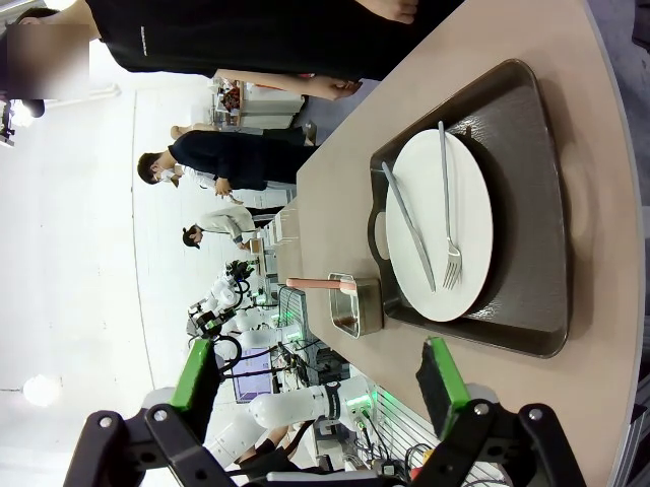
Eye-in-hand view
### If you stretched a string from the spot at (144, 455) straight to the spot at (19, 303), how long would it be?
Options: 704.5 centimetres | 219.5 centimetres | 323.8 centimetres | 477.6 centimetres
477.6 centimetres

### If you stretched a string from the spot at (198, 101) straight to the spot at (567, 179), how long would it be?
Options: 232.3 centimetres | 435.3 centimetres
435.3 centimetres

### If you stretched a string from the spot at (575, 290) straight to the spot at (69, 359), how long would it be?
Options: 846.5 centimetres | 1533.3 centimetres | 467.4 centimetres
467.4 centimetres

